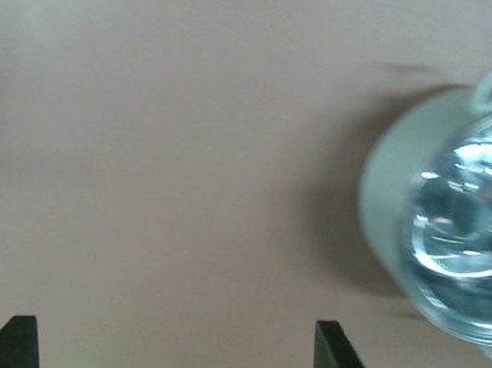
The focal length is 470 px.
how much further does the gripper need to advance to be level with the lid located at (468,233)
32.0 centimeters
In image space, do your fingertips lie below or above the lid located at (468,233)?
below
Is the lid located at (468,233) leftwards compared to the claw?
no
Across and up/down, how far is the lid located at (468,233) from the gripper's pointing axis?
right by 28.1 centimeters; down by 3.5 centimeters
